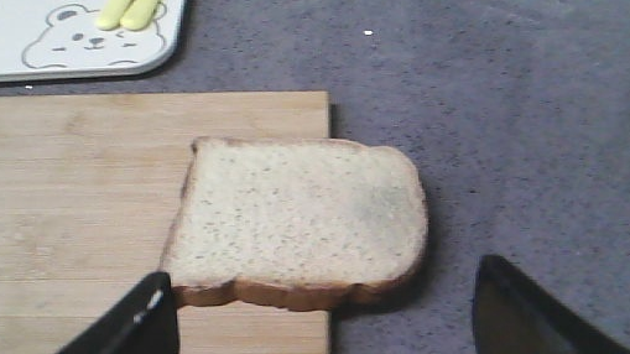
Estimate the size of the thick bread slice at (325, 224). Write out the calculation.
Actual span: about 13.4 cm
Opposite edges: (174, 223), (426, 225)
Span in the image = sqrt((426 - 174)^2 + (225 - 223)^2) = 252 px
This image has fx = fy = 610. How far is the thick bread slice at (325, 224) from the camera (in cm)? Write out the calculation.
Distance = focal length * actual span / span in the image = 610 * 13.4 / 252 = 32.4 cm
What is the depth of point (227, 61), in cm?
48.0
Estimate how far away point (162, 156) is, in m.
0.386
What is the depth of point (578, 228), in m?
0.352
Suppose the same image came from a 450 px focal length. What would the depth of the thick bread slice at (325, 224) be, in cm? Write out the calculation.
Distance = focal length * actual span / span in the image = 450 * 13.4 / 252 = 23.9 cm
